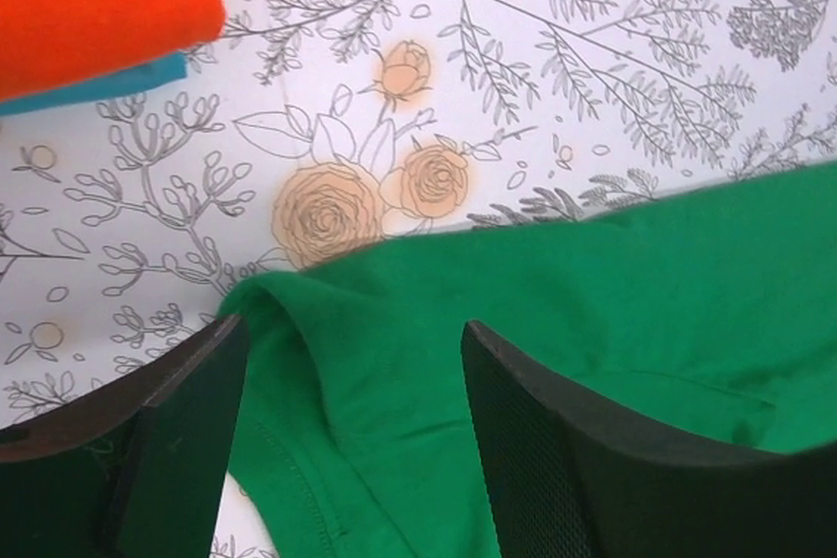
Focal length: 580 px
Q1. Relative to the gripper, how far over to the left or right is the green cloth at <687, 306>? A rough figure will do. Tell me briefly.
A1. For the green cloth at <687, 306>: 145 millimetres to the right.

Q2. Tool tip moves 30 millimetres along its heading. Still short of the green cloth at <687, 306> afterwards? Answer yes or no.
A2. yes

